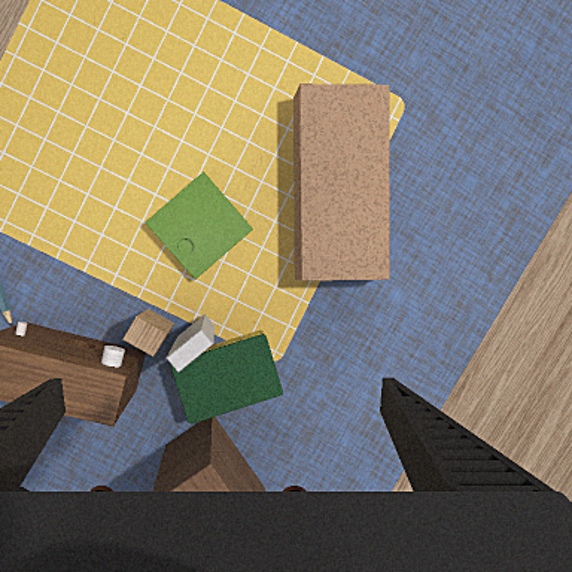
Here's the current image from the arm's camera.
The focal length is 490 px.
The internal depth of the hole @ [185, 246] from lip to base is 0.5cm.
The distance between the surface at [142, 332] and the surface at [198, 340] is 6.8cm.
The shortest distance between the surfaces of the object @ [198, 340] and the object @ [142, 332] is 1.0cm.
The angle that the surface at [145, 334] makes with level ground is 1°.
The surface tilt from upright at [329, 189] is 90°.
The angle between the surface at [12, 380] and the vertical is 90°.
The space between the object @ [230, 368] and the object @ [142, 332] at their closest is 1.8cm.
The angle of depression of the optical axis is 82°.
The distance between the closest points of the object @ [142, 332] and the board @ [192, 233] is 5.1cm.
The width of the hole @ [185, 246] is 1.7cm.
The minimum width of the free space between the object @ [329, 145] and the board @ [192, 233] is 4.4cm.
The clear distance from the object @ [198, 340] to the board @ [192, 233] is 3.7cm.
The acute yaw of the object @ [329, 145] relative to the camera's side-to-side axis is 89°.
